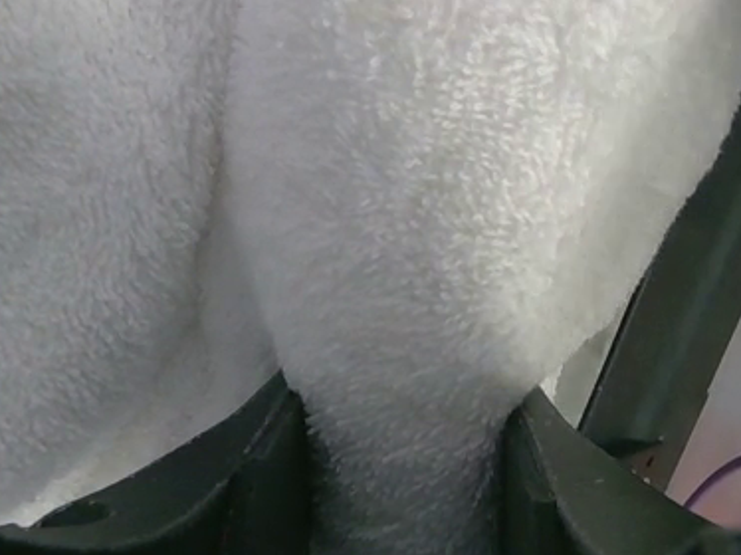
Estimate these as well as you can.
<question>Please say whether the towel near (205, 94) lies to the right of the robot's hand.</question>
<answer>nope</answer>
<question>What's the along-axis gap between the gripper tips and the towel near (205, 94)? Measure in centimetres.</question>
<answer>3.1 centimetres</answer>
